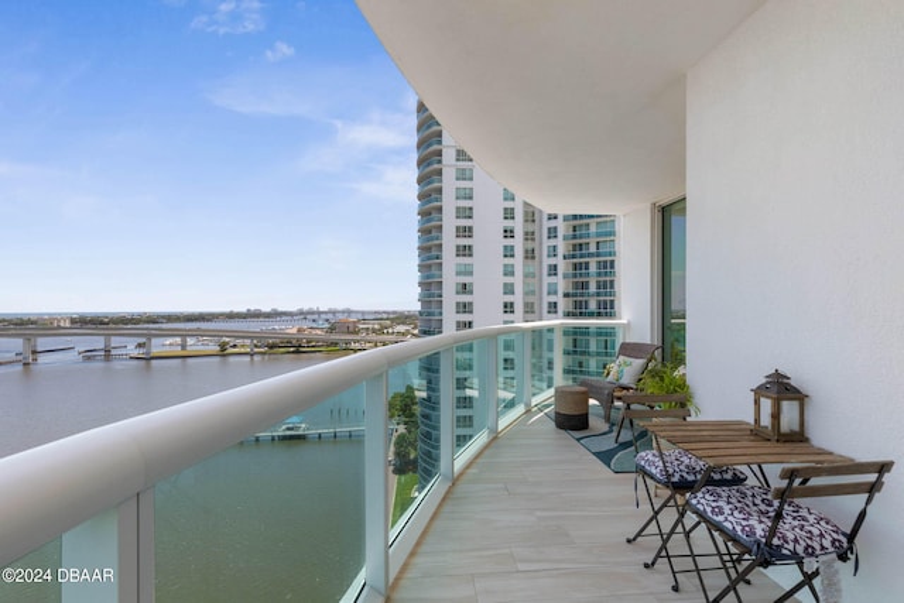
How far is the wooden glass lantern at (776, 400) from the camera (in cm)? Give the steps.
Edges: (778, 369), (778, 441)
True size ≈ 33.7 cm
Size in the image = 441 − 369 = 72 px
Focal length ≈ 480 px
Distance = focal length × true size / size in the image = 480 × 33.7 / 72 = 224.7 cm
